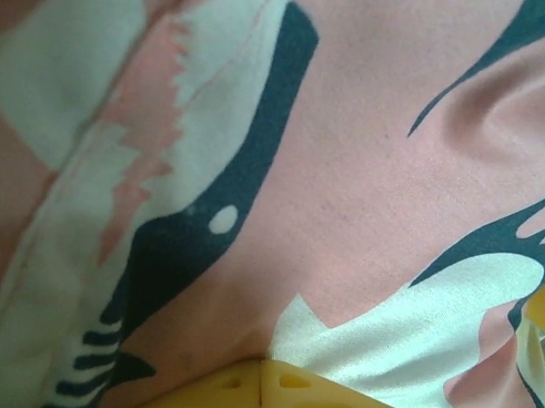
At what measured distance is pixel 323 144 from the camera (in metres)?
0.071

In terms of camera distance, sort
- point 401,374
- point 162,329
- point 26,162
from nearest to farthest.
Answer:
point 26,162, point 162,329, point 401,374

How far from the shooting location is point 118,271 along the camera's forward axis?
0.197 feet

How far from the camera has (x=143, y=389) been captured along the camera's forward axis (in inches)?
2.81

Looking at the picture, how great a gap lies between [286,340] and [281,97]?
0.048 m

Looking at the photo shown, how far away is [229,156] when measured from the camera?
6.3cm

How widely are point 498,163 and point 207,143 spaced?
6.4 cm

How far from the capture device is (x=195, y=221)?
0.212 ft

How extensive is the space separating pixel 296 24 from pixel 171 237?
0.036 meters

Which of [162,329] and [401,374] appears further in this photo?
[401,374]

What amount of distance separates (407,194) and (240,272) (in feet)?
0.117

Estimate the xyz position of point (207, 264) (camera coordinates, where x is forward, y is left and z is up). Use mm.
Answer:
(70, 11, -10)

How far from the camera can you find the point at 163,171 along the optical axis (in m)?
0.059

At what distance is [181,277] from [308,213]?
2.4cm

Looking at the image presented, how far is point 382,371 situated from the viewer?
101 millimetres

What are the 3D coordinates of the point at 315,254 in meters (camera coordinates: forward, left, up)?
(0.080, -0.008, -0.009)

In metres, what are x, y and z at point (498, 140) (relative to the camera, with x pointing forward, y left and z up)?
(0.089, -0.045, 0.013)

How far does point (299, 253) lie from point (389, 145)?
0.025 metres

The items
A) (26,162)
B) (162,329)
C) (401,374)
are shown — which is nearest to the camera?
(26,162)

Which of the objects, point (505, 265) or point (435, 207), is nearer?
point (435, 207)

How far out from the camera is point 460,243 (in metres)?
0.099

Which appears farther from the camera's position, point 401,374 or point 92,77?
point 401,374

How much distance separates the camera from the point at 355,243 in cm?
8.2
